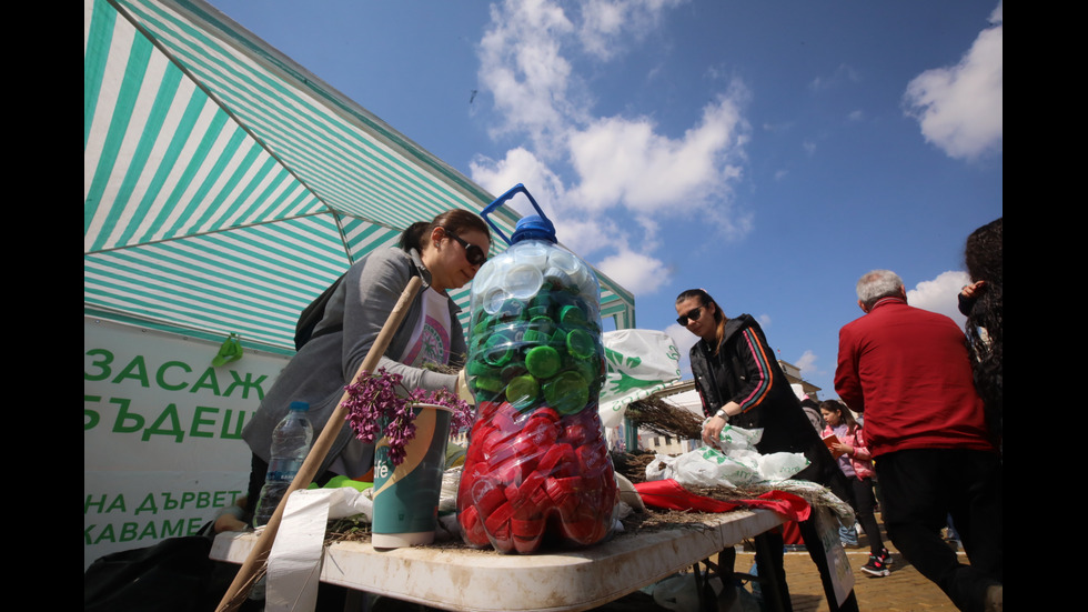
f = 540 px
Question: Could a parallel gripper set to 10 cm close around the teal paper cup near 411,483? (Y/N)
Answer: Y.

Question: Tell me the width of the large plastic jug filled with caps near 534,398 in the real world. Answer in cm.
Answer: 14 cm.

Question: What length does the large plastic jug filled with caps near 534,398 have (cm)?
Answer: 42 cm.

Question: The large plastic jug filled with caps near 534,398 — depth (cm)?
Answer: 62 cm.

